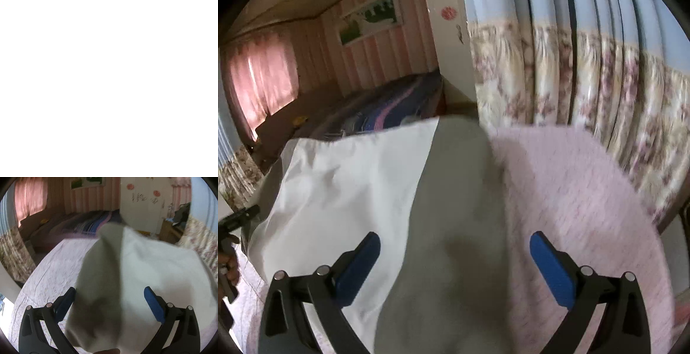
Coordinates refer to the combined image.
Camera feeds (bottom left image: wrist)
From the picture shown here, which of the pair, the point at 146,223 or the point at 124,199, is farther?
the point at 146,223

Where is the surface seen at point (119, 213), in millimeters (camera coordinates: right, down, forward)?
(287, -1437, 2079)

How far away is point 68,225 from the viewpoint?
1255mm

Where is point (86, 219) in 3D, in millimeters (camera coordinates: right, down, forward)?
(-470, -939, 1527)

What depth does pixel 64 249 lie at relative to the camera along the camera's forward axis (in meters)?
0.353

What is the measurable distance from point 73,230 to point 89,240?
36.95 inches

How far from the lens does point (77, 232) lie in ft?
3.700

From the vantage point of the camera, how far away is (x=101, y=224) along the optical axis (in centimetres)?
120.1

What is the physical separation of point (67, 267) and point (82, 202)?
10.446 ft

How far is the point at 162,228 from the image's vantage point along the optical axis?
1.569m

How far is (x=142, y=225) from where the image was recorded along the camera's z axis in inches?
86.68

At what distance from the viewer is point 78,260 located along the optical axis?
0.963 feet

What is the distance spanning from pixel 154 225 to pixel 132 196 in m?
1.113

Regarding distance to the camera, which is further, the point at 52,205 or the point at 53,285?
the point at 52,205

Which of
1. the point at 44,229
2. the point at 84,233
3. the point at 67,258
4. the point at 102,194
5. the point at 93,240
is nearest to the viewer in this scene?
the point at 67,258

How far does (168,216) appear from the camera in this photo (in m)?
1.700

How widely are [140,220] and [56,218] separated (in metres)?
2.648
